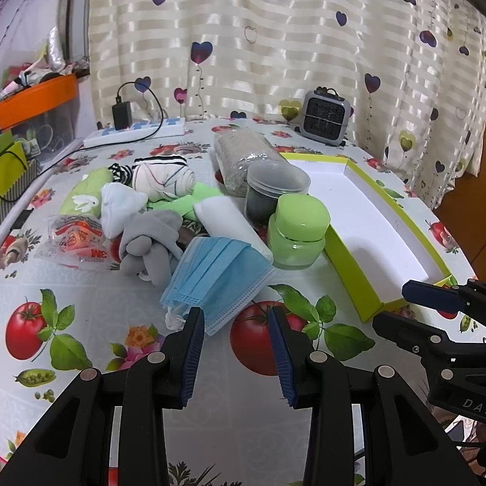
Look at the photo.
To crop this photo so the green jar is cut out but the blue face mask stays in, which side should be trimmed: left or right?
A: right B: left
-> A
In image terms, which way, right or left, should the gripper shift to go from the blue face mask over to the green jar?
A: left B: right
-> B
